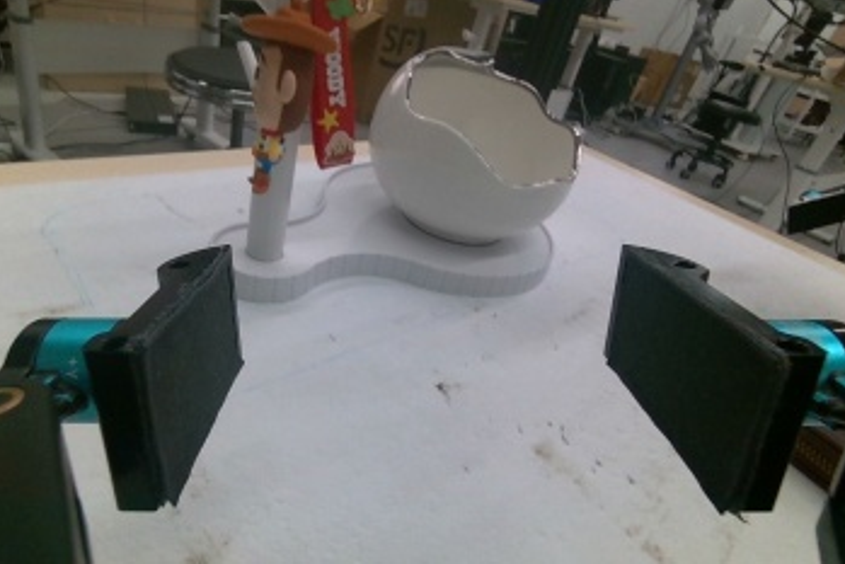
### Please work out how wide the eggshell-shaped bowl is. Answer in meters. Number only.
0.124

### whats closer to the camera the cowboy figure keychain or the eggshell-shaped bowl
cowboy figure keychain

